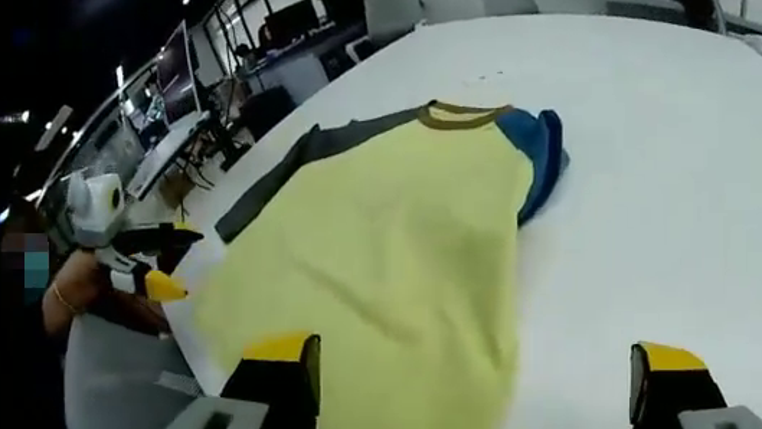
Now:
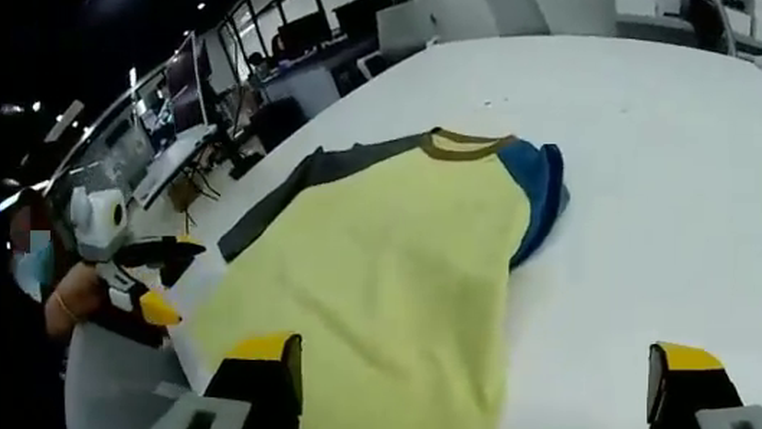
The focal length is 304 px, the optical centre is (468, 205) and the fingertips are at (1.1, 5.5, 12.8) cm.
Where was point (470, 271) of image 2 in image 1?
[478, 228]
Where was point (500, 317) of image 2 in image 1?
[511, 271]
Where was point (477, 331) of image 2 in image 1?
[488, 288]
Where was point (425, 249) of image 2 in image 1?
[430, 213]
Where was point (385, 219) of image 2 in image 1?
[387, 188]
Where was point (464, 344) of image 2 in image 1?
[475, 299]
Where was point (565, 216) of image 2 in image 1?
[566, 178]
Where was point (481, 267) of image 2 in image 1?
[489, 223]
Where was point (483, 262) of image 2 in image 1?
[490, 221]
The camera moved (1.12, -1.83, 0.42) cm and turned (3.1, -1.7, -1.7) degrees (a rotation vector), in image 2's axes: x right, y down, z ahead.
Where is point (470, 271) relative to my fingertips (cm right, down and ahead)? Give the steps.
In image 1: (478, 228)
Lens distortion: small
Without the rotation = (478, 228) rotated by (-3.1, 1.7, 1.7) degrees = (486, 245)
Shift in y = 245 − 271 = -26 px
Pixels from centre = 245 − 205 = 40 px
Depth = (focal length × move down − pixels from centre × move ahead) / shift = (304 × (-1.83) − 40 × 0.42) / (-26) = (-556.32 − 16.8) / (-26) = -573.12 / (-26) = 22.0 cm
Right of the camera = (x − centre x) × depth / focal length = (470 − 468) × 22.0 / 304 = 0.1 cm
Down from the camera = (y − centre y) × depth / focal length = (271 − 205) × 22.0 / 304 = 4.8 cm
From the fingertips = (right, down, depth) − fingertips = (0.1, 4.8, 22.0) − (1.1, 5.5, 12.8) = (-1.0, -0.7, 9.2) cm
Between the fingers? no
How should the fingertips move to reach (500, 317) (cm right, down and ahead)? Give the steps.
In image 1: (511, 271)
Lens distortion: too large to triangulate
Estimated depth ≈ 19.1 cm
Right of the camera ≈ 2.1 cm
Down from the camera ≈ 7.5 cm
From the fingertips = (right, down, depth) − fingertips = (2.1, 7.5, 19.1) − (1.1, 5.5, 12.8) = (1.0, 2.0, 6.3) cm
Between the fingers? no
